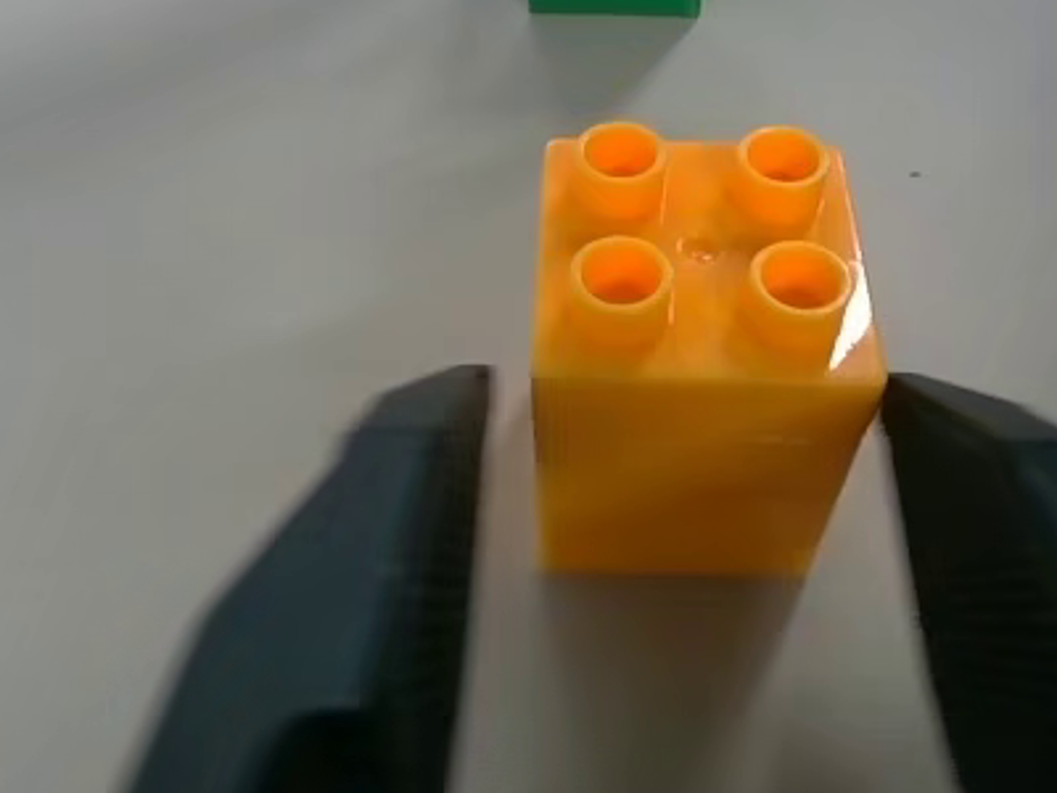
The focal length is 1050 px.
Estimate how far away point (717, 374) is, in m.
0.092
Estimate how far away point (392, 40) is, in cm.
19.3
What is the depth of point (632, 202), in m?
0.102
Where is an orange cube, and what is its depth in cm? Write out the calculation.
Location: (706, 350)
Endpoints: (535, 348), (884, 355)
Size in pixels = √((884 − 535)² + (355 − 348)²) = 349 px
Real size ≈ 3.2 cm
Distance = focal length × real size ÷ size in pixels = 1050 × 3.2 ÷ 349 = 9.6 cm
